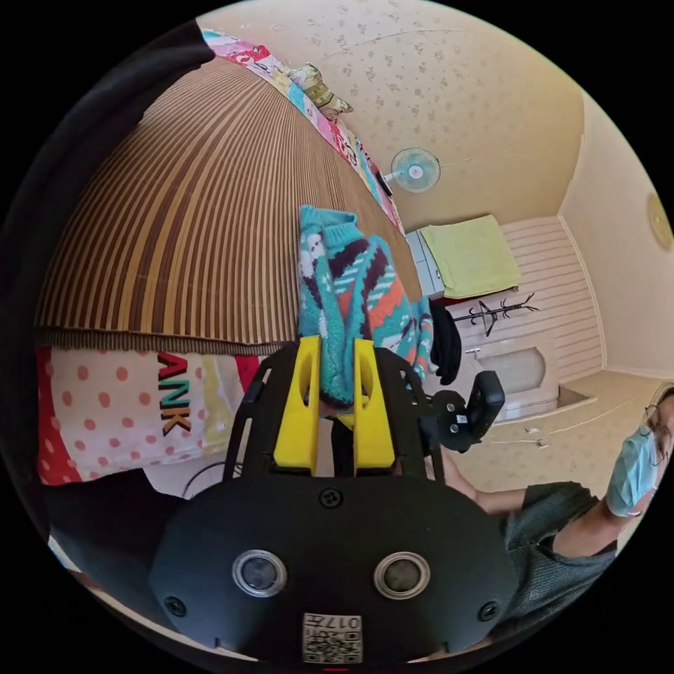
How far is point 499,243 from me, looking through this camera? 1.735 m
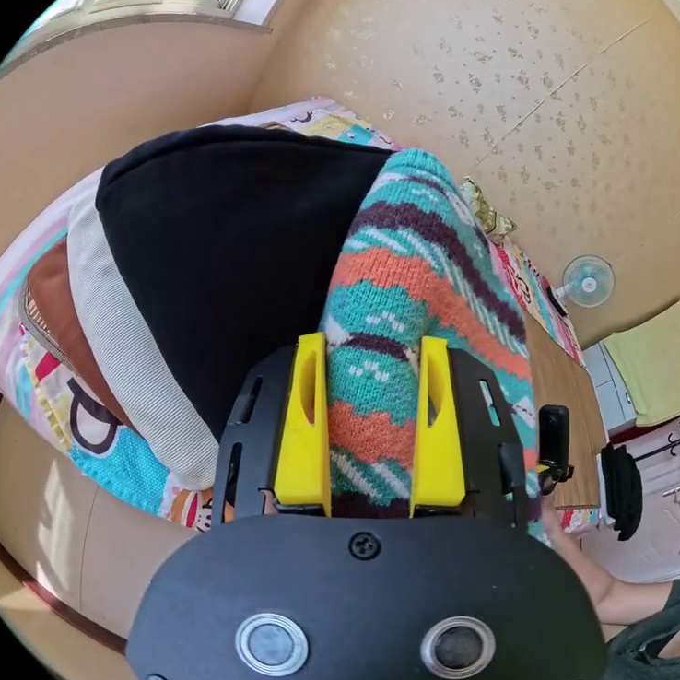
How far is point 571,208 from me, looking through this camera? 1.158 m
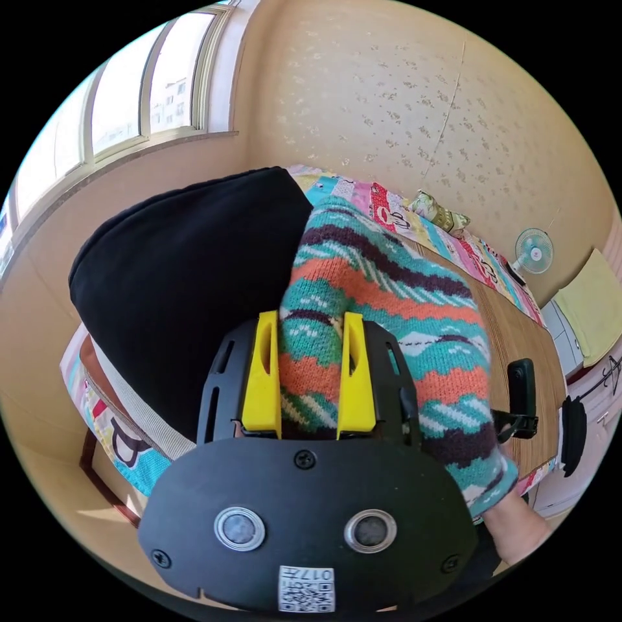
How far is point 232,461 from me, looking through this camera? 0.043 m
